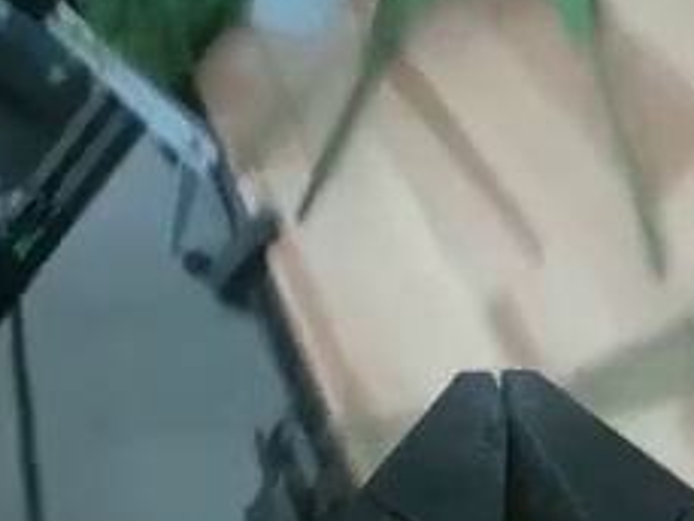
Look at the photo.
When you look at this photo, can you tell me which of the two, the spot at pixel x=37, y=128 or the spot at pixel x=419, y=183, is positioned farther away from the camera that took it? The spot at pixel x=37, y=128
Estimate the distance from the camera to the spot at pixel x=219, y=513. 6.4 ft
Check: the spot at pixel x=104, y=292 nearer than 6 ft to camera? No
From the spot at pixel x=37, y=128, how far is the spot at pixel x=419, y=183? 4.4 ft
Compute the norm of the vector from the spot at pixel x=674, y=277 to the spot at pixel x=104, y=292. 7.8 ft
How far from the camera would you say the spot at pixel x=107, y=352 is? 8.2 ft
